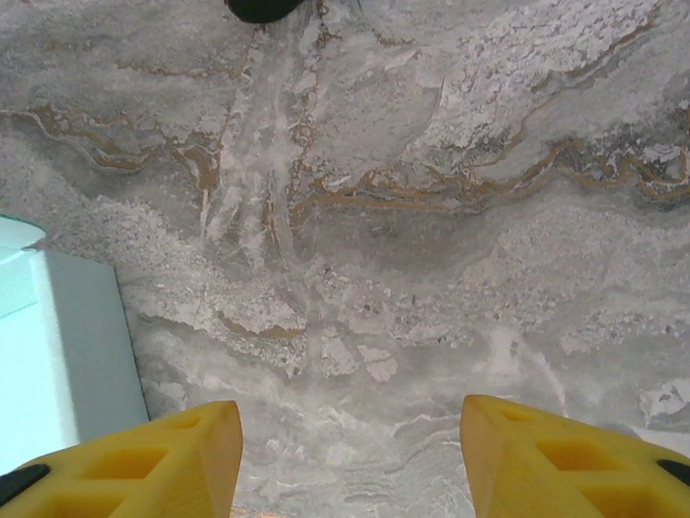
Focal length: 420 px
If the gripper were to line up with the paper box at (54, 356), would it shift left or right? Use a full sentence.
In the photo, the paper box at (54, 356) is found to the left of the gripper.
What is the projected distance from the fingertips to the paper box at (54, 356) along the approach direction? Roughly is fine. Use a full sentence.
In the pointing direction, the distance still to close between the jaws and the paper box at (54, 356) is 5 cm.
